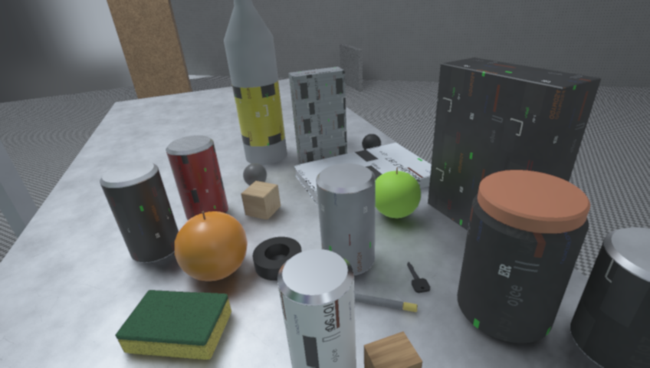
how far behind the can at x=141, y=210, depth-wise, is the cube at x=260, y=199?
Answer: Just about 3.7 in.
Check whether the distance from the camera to the box at x=503, y=126 is below 20 in.
Answer: yes
How far is the jar at x=520, y=253 beyond the point at x=340, y=307 as seen from the camera?
Answer: Depth difference is 2.0 in.
